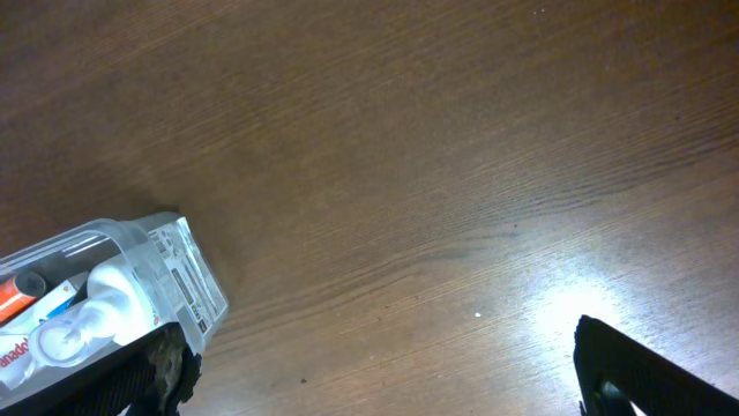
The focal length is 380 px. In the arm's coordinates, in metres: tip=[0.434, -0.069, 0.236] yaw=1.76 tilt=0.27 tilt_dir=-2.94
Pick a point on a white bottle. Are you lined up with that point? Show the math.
White bottle: pixel (113, 317)
Spot straight below the gripper: (368, 201)
Gap right in the picture ~ -0.167 m
Gap up in the picture ~ -0.063 m
Picture right, in the arm's axes = (cos(yaw), sin(yaw)) = (cos(1.76), sin(1.76)) = (-0.188, 0.982)
Picture up, in the arm's axes = (-sin(yaw), cos(yaw)) = (-0.982, -0.188)
Move = gap right * picture right + gap up * picture up = -0.167 * (-0.188, 0.982) + (-0.063) * (-0.982, -0.188) = (0.093, -0.152) m
New position = tip + move = (0.434, -0.069) + (0.093, -0.152) = (0.527, -0.221) m
Distance to move = sqrt(0.093**2 + (-0.152)**2) = 0.178 m
Lined up (within 0.02 m)? 0.178 >= 0.02, so no
